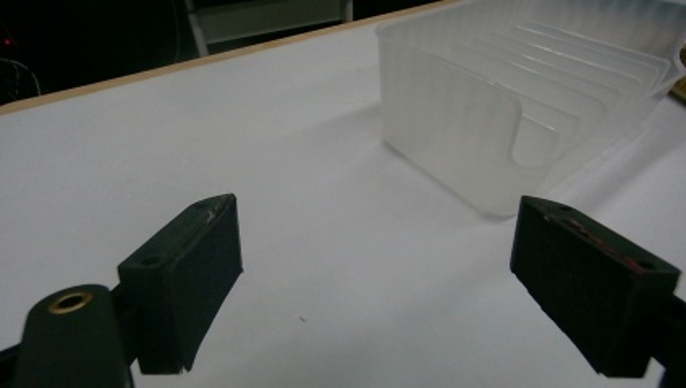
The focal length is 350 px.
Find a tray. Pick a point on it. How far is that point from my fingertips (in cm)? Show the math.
Where the fingertips would meet: at (373, 217), depth ≈ 11.4 cm
Tray: at (516, 104), depth ≈ 18.0 cm
Forward = object depth - fingertip depth = 18.0 - 11.4 = 6.6 cm
Right of the fingertips ≈ 8.0 cm
Down from the fingertips ≈ -5.4 cm
Distance = sqrt(forward^2 + right^2 + down^2) = sqrt(6.6^2 + 8.0^2 + (-5.4)^2) = 11.7 cm
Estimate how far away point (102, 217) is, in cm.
24.5
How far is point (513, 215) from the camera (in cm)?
24.1
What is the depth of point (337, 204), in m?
0.251
